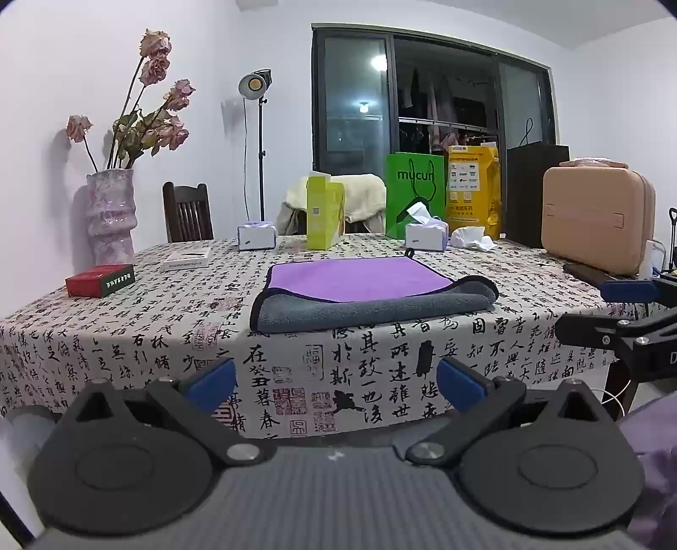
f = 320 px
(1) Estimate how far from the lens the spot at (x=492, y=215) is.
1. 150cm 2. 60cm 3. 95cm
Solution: 3. 95cm
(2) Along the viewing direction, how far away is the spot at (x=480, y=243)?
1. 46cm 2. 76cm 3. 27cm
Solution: 2. 76cm
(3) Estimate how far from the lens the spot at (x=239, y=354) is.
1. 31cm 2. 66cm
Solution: 1. 31cm
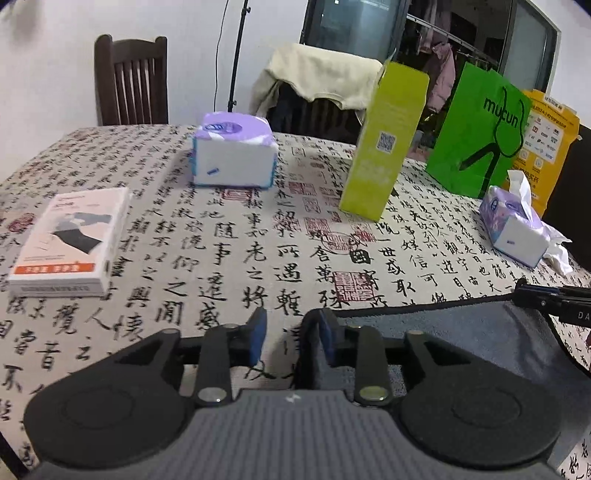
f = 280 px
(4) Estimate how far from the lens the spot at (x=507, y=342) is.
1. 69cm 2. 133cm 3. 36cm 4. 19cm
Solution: 4. 19cm
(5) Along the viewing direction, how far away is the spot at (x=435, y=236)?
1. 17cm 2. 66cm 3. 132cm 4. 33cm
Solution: 4. 33cm
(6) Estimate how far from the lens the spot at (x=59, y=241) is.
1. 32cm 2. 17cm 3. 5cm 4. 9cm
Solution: 2. 17cm
